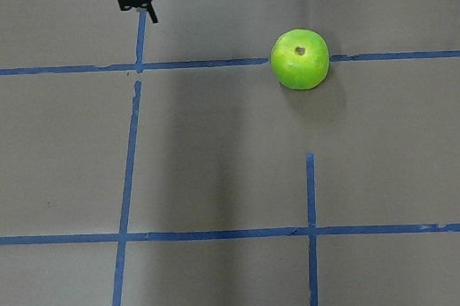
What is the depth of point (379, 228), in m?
0.780
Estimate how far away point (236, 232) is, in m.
0.793
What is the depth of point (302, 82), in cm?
83.4
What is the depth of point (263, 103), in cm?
85.8
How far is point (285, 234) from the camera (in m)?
0.784
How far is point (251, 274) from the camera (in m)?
0.769
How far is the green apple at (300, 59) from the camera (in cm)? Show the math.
Edges: (270, 59), (330, 59)
Physical size ≈ 7.9 cm
Size in pixels = 330 − 270 = 60 px
Focal length ≈ 630 px
Depth = focal length × physical size / size in pixels = 630 × 7.9 / 60 = 83.0 cm
